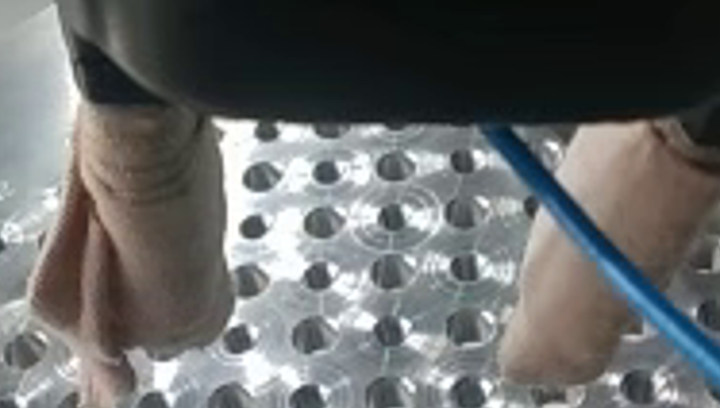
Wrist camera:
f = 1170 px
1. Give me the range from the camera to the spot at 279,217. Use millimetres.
237 millimetres, roughly.
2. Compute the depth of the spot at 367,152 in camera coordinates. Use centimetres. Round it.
Around 25 centimetres.
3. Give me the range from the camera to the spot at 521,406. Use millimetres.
I'd estimate 198 millimetres.
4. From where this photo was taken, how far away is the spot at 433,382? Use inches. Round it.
Its depth is about 8 inches.
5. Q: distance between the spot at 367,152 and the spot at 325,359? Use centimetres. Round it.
It's about 5 centimetres.
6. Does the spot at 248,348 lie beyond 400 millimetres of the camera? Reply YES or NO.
NO.
